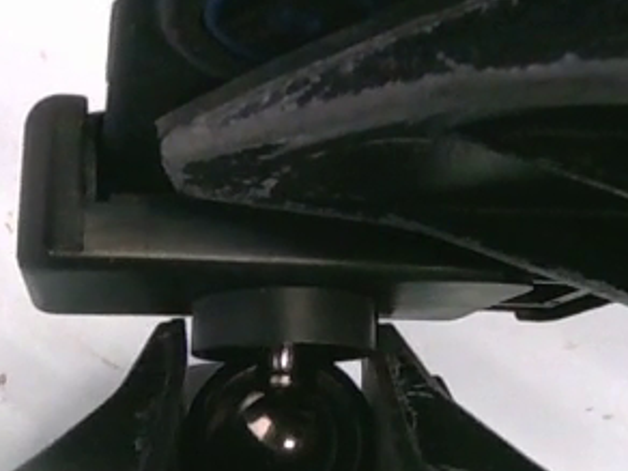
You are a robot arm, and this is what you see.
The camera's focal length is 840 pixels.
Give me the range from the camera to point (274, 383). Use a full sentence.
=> In camera coordinates, point (274, 383) has a depth of 10.3 centimetres.
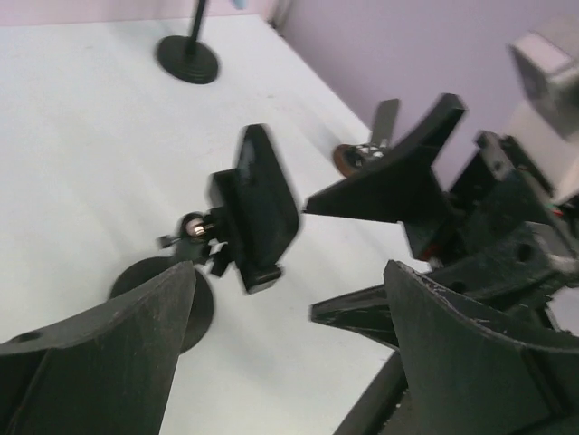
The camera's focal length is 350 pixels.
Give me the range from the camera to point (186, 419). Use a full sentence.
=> In camera coordinates, point (186, 419) has a depth of 34.5 centimetres.
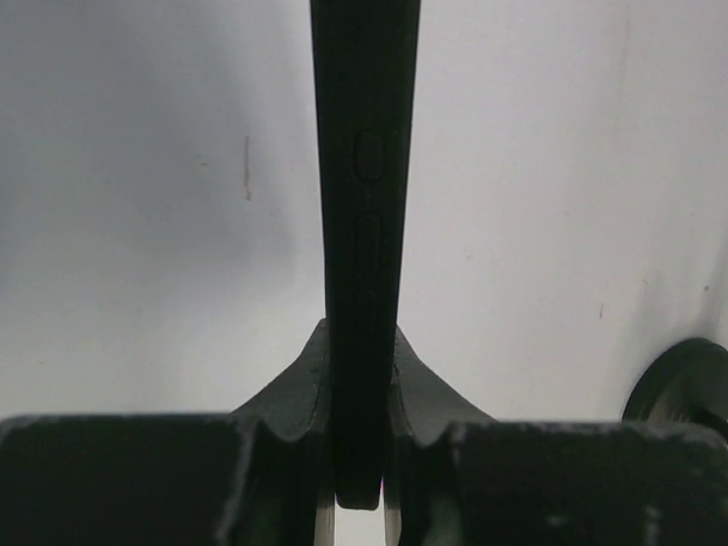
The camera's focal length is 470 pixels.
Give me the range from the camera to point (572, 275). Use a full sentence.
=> In camera coordinates, point (572, 275) has a depth of 27.9 centimetres.
